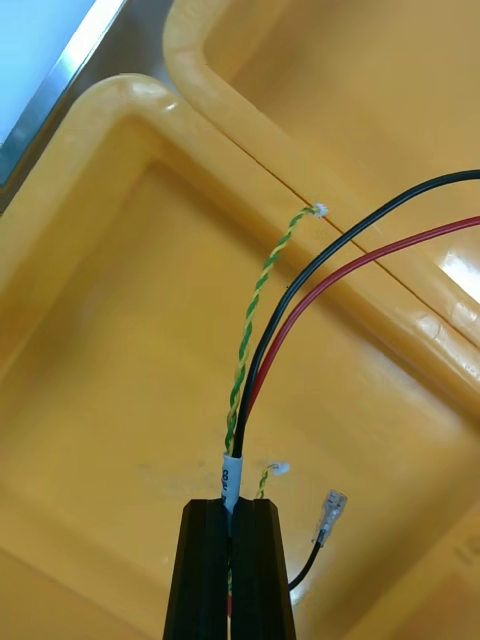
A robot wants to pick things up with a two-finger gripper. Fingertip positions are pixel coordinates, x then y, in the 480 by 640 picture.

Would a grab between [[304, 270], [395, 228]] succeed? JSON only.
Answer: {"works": false, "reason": "slips"}

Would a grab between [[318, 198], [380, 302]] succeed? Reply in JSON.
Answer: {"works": true}

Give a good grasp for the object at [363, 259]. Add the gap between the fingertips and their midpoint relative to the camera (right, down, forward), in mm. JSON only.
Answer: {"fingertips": [[328, 204], [369, 293]], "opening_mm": 41, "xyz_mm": [48, -29, 161]}

